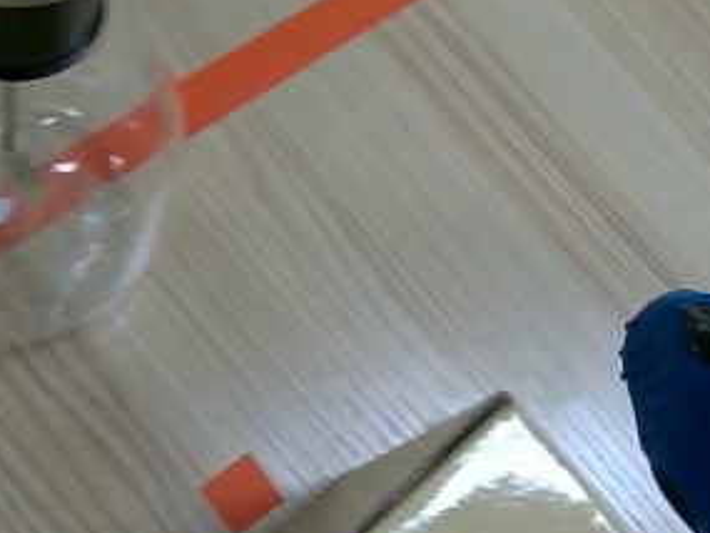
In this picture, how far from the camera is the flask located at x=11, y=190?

31.3 centimeters

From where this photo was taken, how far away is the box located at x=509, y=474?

21.1 centimeters

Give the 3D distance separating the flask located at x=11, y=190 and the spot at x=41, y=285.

3.4 centimeters

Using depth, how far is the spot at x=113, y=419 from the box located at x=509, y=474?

13.7 centimeters

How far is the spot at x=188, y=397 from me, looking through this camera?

30.6 centimeters

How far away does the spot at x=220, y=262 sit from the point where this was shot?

32.6 centimeters

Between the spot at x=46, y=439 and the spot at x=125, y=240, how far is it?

7.0 centimeters

